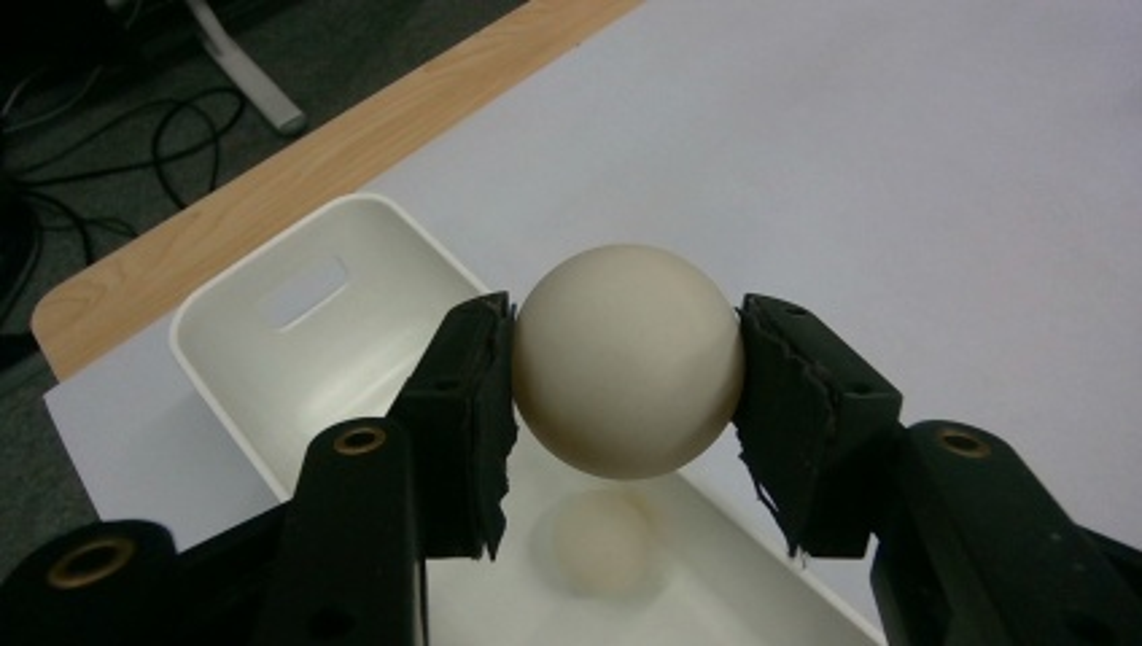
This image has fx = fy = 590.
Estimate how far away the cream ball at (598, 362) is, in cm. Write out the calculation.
Physical span: about 3.7 cm
Edge pixels: (515, 362), (742, 362)
Span in the image = 742 - 515 = 227 px
Distance from the camera = focal length * physical span / span in the image = 590 * 3.7 / 227 = 9.6 cm
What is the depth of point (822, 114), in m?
0.383
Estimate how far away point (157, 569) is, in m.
0.055
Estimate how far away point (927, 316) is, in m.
0.303
